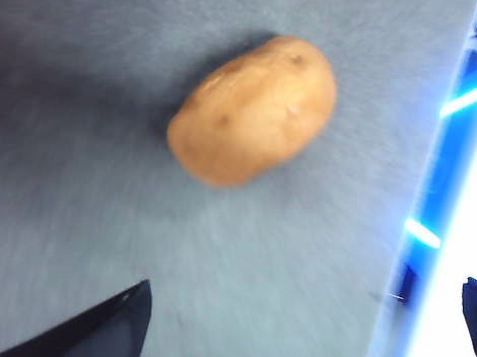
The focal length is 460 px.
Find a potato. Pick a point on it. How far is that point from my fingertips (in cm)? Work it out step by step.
Where the fingertips would meet: pixel (307, 294), depth ≈ 13.3 cm
Potato: pixel (261, 106), depth ≈ 22.7 cm
Ahead = object depth - fingertip depth = 22.7 - 13.3 = 9.4 cm
Right of the fingertips ≈ -2.3 cm
Down from the fingertips ≈ -7.4 cm
Total distance = √(ahead² + right² + down²) = √(9.4² + (-2.3)² + (-7.4)²) = 12.2 cm
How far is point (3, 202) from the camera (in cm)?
27.3
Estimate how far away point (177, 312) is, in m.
0.286
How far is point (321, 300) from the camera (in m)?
0.293
